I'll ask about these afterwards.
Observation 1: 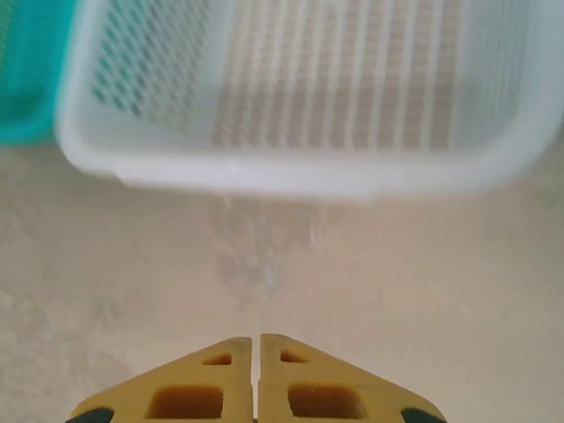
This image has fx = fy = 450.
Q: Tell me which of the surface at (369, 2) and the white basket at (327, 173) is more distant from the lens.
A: the surface at (369, 2)
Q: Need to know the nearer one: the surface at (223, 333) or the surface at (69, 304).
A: the surface at (223, 333)
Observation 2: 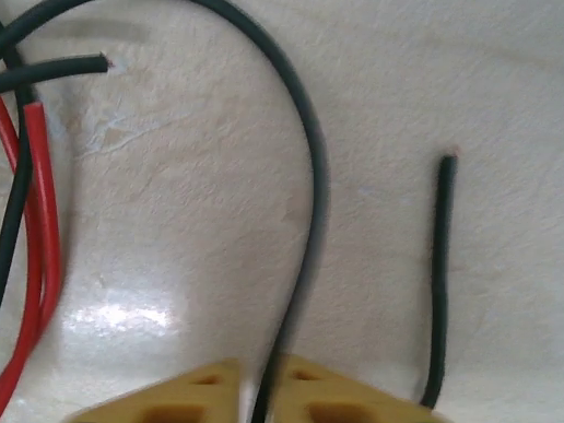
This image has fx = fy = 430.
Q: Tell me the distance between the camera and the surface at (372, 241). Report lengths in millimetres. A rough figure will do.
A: 96 millimetres
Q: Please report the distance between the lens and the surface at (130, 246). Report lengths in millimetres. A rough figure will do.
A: 96 millimetres
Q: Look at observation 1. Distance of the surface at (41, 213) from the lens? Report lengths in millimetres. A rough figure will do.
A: 419 millimetres
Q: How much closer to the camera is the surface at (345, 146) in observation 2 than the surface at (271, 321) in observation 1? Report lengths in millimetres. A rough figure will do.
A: 214 millimetres
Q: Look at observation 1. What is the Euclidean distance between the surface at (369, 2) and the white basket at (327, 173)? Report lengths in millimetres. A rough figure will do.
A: 176 millimetres
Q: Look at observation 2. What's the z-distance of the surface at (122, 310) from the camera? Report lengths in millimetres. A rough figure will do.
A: 100 millimetres
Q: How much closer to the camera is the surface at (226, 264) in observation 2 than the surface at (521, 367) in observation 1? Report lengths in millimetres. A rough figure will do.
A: 146 millimetres
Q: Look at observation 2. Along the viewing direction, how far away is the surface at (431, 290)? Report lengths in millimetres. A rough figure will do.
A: 98 millimetres
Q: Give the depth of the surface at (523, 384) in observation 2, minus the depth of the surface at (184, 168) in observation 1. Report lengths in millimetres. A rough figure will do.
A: -120 millimetres
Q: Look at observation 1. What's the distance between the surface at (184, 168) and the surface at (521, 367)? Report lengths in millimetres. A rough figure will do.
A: 203 millimetres
